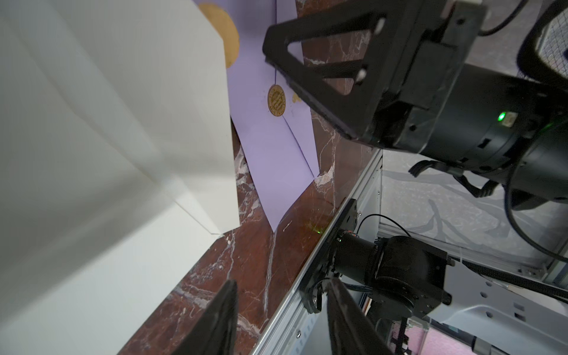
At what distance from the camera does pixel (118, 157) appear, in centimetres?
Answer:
10.2
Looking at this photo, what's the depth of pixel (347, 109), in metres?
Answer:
0.103
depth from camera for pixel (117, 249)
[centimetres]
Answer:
10.8
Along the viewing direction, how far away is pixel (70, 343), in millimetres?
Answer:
99
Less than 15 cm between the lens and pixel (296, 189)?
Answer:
No.
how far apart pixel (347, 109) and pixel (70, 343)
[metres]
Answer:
0.178
